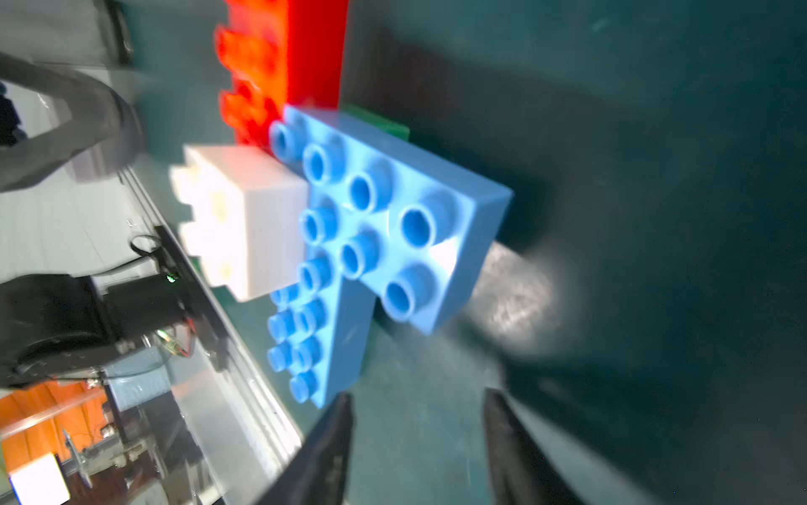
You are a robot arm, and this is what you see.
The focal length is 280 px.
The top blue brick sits 6.5 centimeters from the gripper's fingertips.
